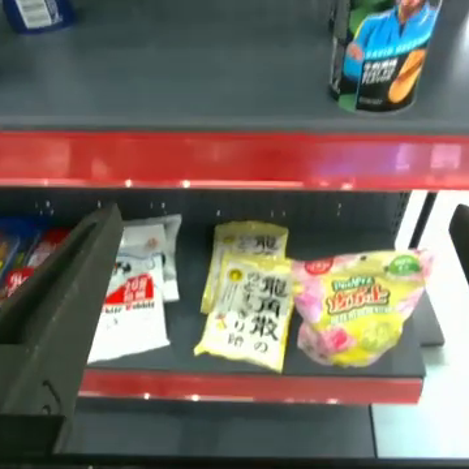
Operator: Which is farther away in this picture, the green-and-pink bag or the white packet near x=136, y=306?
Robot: The white packet
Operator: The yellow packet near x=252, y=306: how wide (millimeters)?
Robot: 120 mm
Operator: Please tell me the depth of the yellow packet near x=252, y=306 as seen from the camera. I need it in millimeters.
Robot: 683 mm
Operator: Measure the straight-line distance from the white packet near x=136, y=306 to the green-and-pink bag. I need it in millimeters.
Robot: 349 mm
